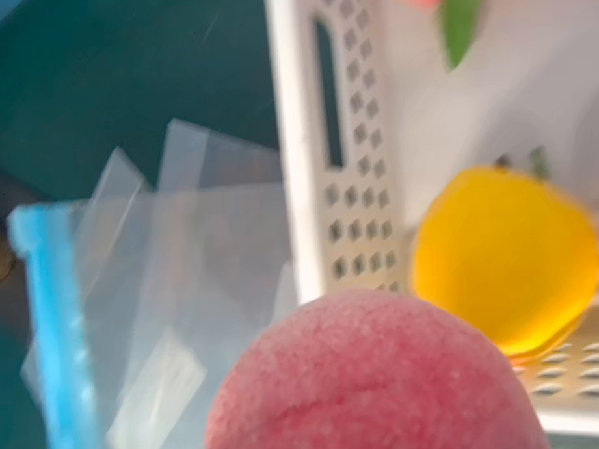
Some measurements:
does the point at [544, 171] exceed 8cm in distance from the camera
Yes.

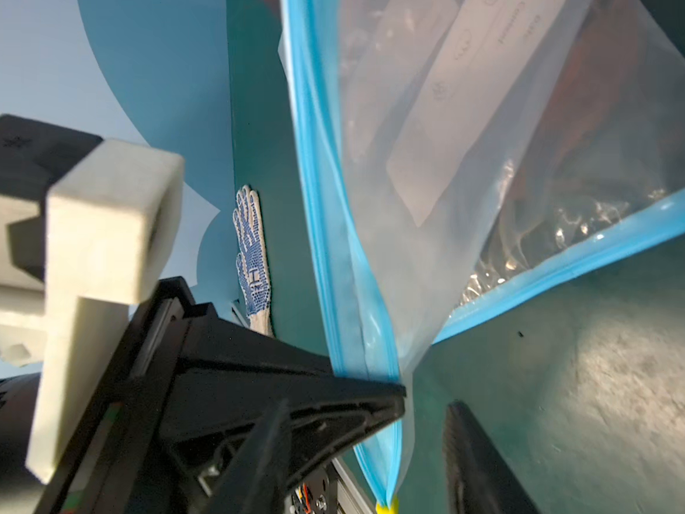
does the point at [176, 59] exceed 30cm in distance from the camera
Yes.

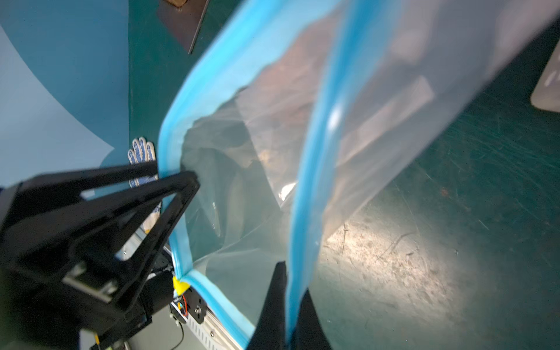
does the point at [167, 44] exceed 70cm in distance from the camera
No.

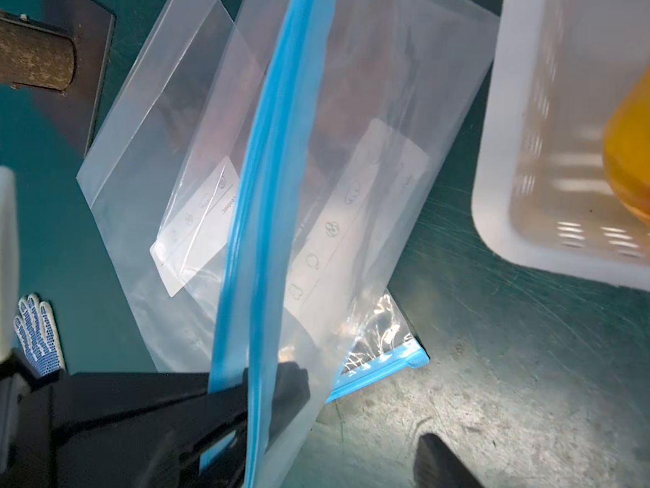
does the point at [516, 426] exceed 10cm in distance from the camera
Yes.

